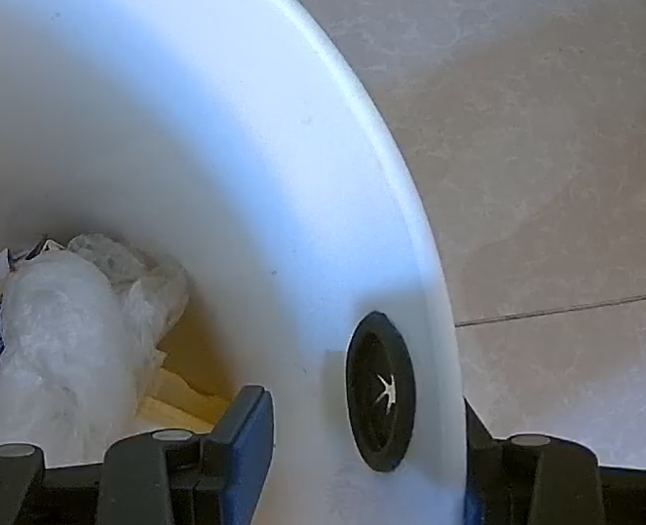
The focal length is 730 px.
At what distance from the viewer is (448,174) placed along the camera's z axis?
43.9 centimetres

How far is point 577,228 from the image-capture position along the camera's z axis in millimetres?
446

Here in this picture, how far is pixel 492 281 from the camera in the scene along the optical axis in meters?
0.423

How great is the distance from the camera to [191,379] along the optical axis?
289 millimetres

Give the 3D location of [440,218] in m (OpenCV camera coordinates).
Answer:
(0.070, -0.026, 0.428)

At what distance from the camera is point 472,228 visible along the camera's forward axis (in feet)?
1.413

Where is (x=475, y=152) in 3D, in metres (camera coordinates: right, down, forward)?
(0.096, -0.069, 0.448)

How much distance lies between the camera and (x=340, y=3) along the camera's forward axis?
463 mm

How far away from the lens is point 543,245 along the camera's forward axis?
0.437 metres

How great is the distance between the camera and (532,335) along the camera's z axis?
0.418 meters

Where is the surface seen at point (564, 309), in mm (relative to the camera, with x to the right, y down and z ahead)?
(148, 30, 428)

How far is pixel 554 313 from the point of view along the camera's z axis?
0.426 metres
